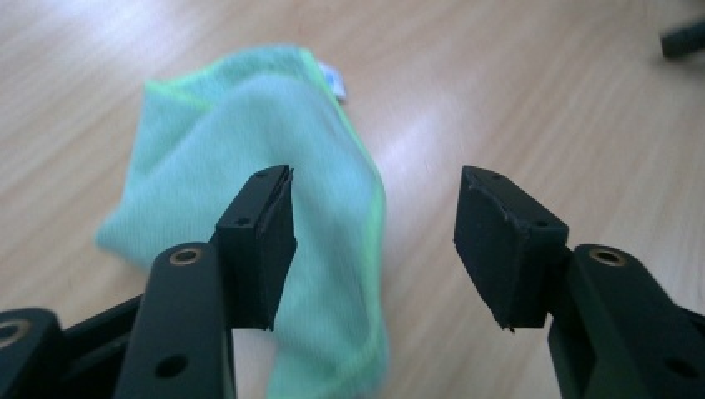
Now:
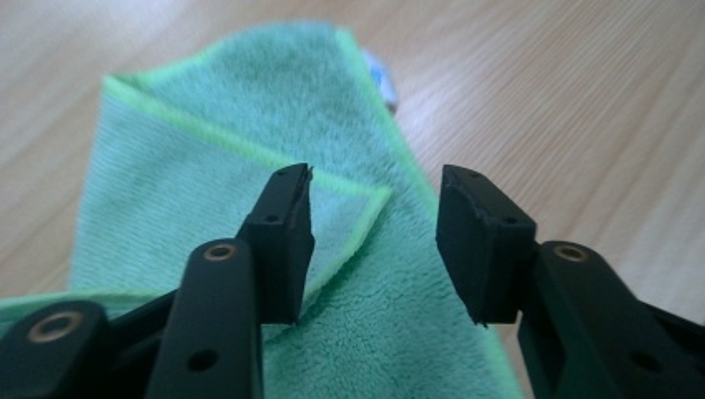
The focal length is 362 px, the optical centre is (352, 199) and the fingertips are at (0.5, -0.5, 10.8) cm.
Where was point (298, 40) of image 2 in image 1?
[275, 58]
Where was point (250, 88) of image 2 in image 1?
[243, 93]
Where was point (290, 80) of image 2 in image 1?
[271, 85]
